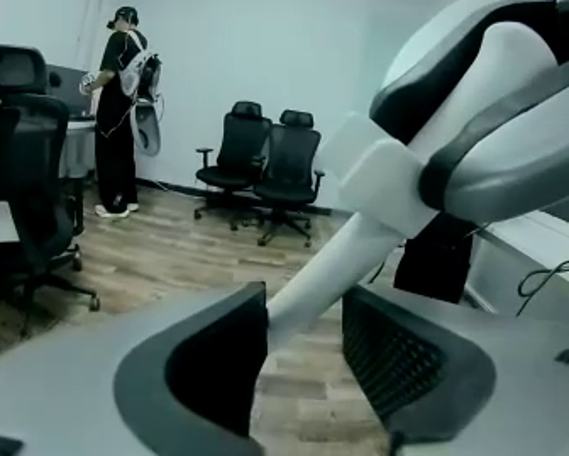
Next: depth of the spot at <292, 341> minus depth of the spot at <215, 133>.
-1.31 m

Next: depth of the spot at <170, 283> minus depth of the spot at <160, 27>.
-0.59 m

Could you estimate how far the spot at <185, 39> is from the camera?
2.19 m

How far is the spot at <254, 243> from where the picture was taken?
2.19 m

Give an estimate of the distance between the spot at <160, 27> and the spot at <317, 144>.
2.21 m

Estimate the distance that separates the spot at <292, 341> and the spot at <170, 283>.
0.78 m

